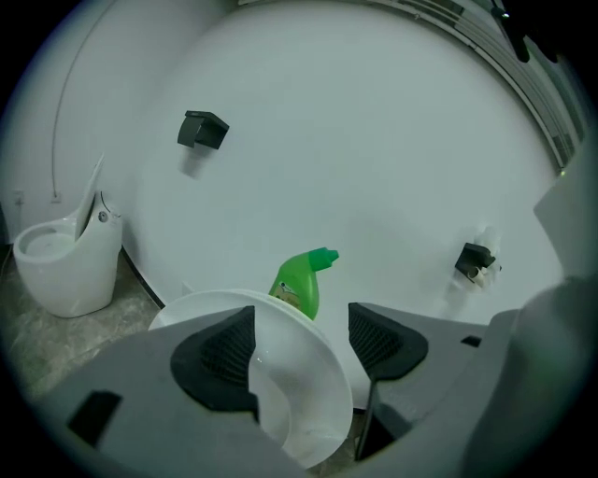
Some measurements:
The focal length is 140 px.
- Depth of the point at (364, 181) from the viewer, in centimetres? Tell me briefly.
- The point at (364, 181) appears at a camera distance of 38 cm.
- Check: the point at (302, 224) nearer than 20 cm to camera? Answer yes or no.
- no
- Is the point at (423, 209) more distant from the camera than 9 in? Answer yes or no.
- yes
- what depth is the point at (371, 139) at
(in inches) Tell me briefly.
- From where the picture was taken, the point at (371, 139) is about 14 in away.
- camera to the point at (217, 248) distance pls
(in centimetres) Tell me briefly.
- From where the picture was taken, the point at (217, 248) is about 49 cm away.
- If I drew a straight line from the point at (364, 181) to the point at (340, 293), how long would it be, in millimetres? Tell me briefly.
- The straight-line distance between the point at (364, 181) and the point at (340, 293) is 356 mm.
